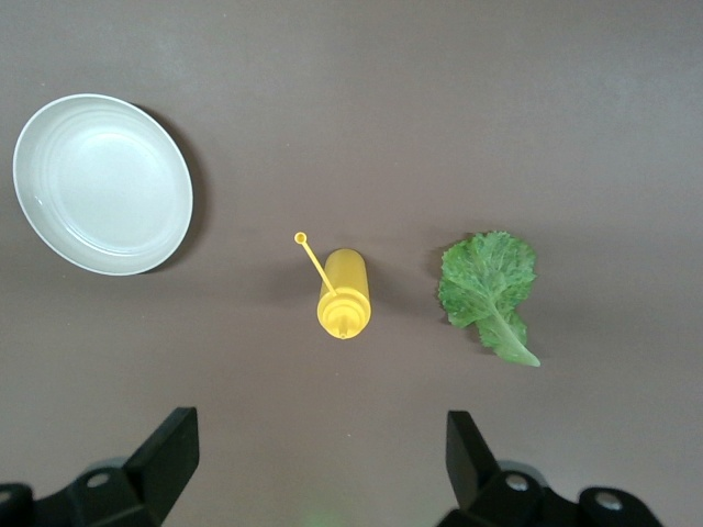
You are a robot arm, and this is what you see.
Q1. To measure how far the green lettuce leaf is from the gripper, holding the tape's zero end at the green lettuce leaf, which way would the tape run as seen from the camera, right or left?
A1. Left.

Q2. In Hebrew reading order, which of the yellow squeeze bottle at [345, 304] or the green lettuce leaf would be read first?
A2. The green lettuce leaf.

